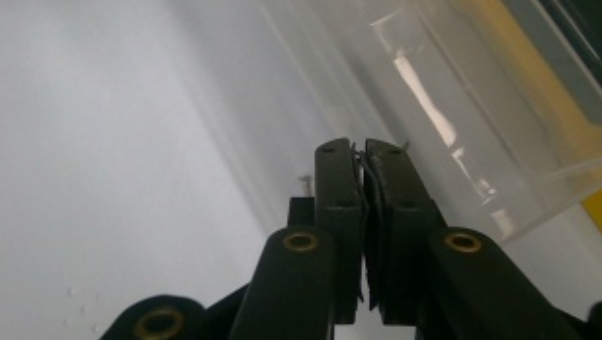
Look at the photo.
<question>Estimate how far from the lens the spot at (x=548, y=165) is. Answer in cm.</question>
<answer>22.5 centimeters</answer>
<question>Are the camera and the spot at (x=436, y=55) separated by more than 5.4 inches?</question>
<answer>Yes</answer>
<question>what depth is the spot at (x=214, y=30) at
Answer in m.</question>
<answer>0.246 meters</answer>
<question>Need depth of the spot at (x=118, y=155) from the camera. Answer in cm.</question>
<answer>23.3 centimeters</answer>
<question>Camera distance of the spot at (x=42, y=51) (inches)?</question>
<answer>9.6 inches</answer>
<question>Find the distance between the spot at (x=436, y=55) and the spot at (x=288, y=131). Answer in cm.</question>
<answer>9.6 centimeters</answer>
